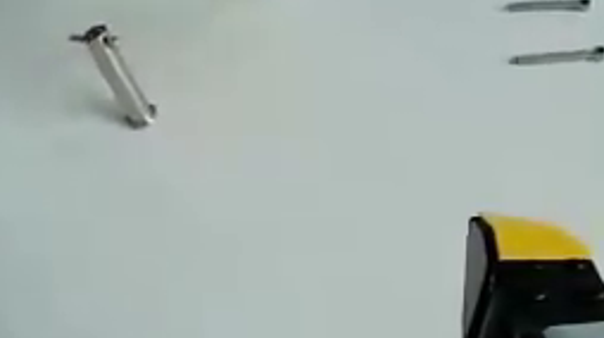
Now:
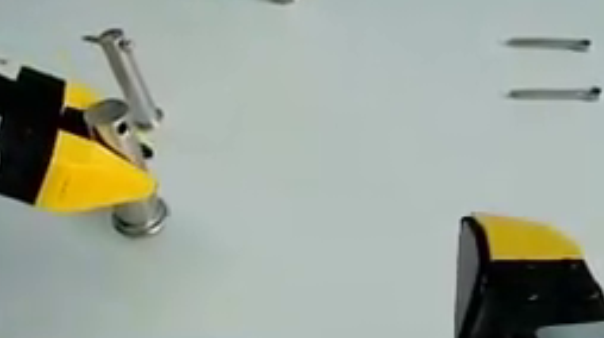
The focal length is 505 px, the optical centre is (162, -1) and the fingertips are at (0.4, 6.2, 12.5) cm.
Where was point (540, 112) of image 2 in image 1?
[541, 78]
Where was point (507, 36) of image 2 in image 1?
[503, 2]
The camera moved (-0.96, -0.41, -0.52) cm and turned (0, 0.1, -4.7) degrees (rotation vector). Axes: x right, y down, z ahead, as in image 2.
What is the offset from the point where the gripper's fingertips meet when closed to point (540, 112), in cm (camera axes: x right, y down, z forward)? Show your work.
Match in image 1: (541, 78)
Lens distortion: too large to triangulate
Estimated depth ≈ 19.0 cm
Right of the camera ≈ 18.4 cm
Down from the camera ≈ 5.5 cm
From the fingertips = (right, down, depth) − fingertips = (18.4, 5.5, 19.0) − (0.4, 6.2, 12.5) = (18.0, -0.7, 6.5) cm
Would closing now pinch that exact spot? no
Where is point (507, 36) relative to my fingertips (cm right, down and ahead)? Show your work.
Match in image 1: (503, 2)
Lens distortion: too large to triangulate
Estimated depth ≈ 24.2 cm
Right of the camera ≈ 20.0 cm
Down from the camera ≈ 2.2 cm
From the fingertips = (right, down, depth) − fingertips = (20.0, 2.2, 24.2) − (0.4, 6.2, 12.5) = (19.6, -4.0, 11.7) cm
Would closing now pinch that exact spot? no
